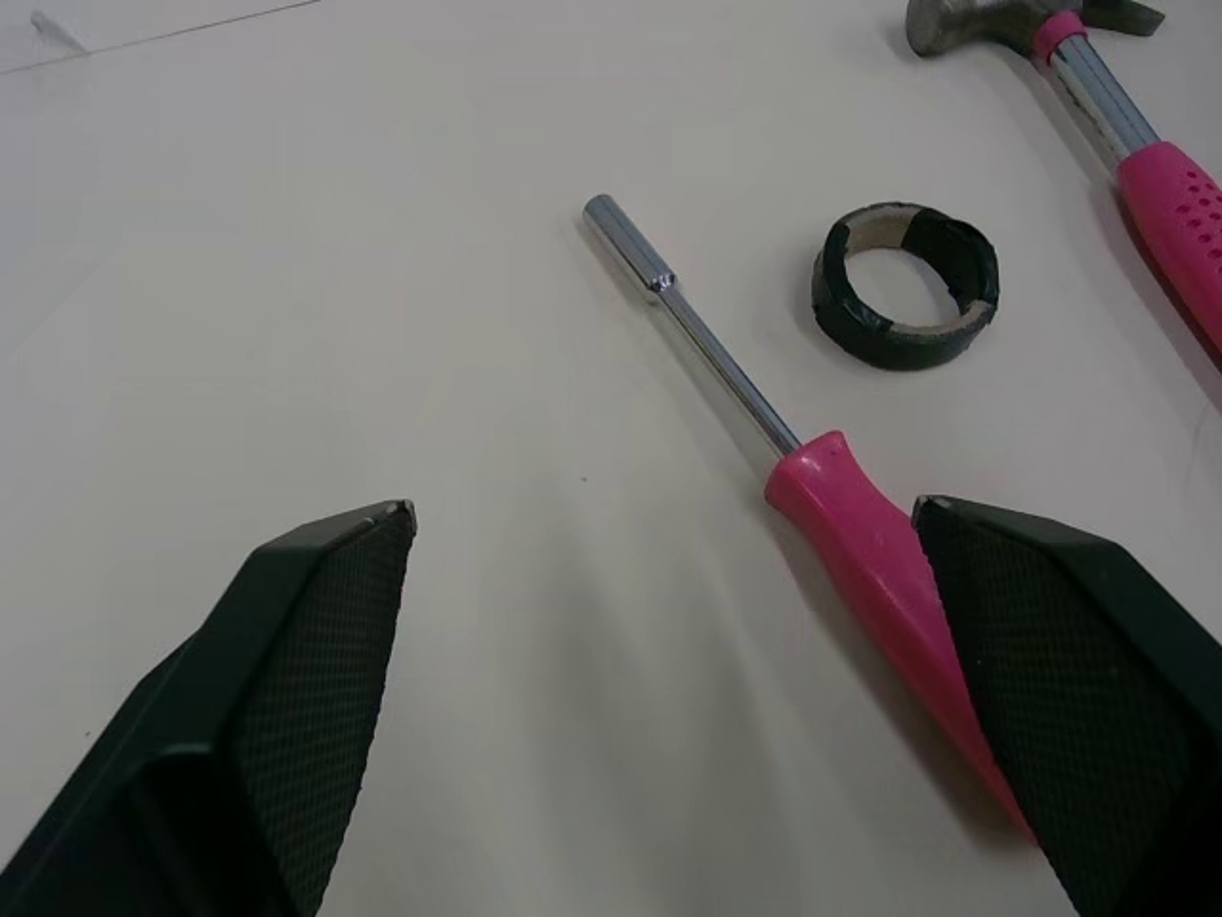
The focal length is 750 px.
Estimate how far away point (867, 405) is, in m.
0.182
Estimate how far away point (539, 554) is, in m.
0.169
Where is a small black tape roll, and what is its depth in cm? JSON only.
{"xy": [927, 234], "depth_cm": 18.9}
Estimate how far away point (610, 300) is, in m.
0.200
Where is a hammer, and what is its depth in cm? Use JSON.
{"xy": [1173, 199], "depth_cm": 18.3}
